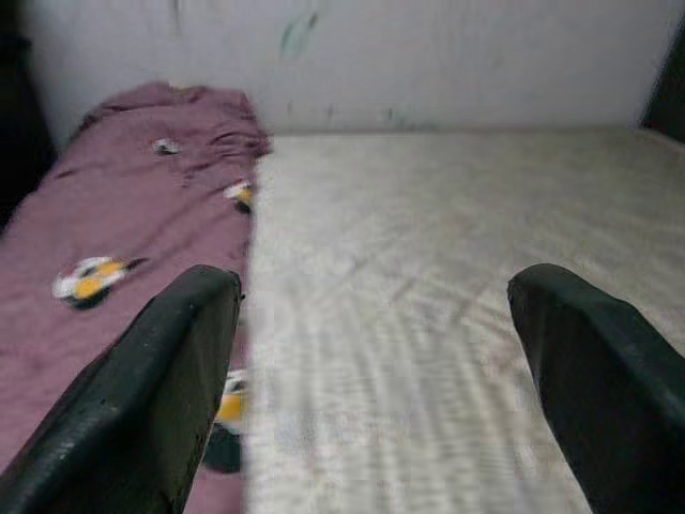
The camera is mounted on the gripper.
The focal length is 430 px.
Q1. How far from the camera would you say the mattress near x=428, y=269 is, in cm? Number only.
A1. 73.5

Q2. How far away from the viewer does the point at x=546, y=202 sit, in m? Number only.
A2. 0.948

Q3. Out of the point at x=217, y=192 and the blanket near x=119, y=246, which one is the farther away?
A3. point at x=217, y=192

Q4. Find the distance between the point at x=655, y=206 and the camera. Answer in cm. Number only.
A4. 95.4

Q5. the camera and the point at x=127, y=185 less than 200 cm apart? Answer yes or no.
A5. yes

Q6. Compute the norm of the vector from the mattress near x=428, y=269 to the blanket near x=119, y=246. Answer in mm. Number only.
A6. 524

